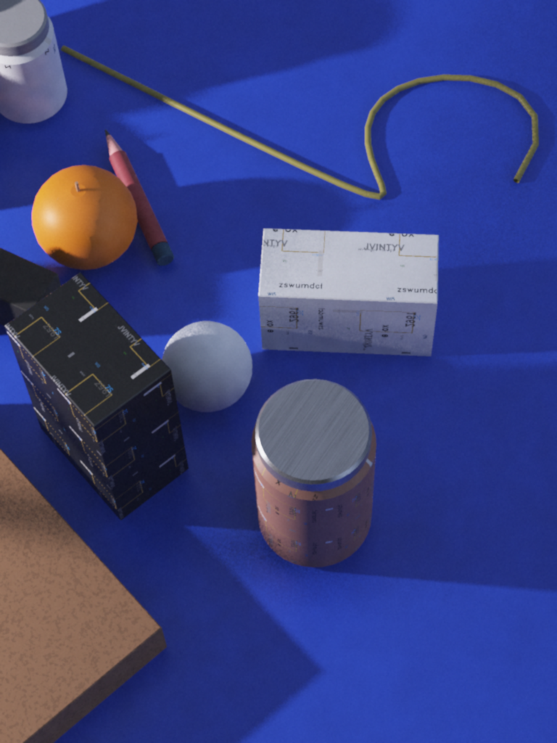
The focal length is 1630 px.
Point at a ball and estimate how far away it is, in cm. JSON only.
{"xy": [208, 366], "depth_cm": 116.2}
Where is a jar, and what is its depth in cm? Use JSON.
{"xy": [314, 472], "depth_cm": 103.2}
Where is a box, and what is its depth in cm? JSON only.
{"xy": [100, 394], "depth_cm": 104.8}
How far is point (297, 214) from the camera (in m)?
1.295
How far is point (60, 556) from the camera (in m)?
1.120
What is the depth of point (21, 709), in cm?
107.1
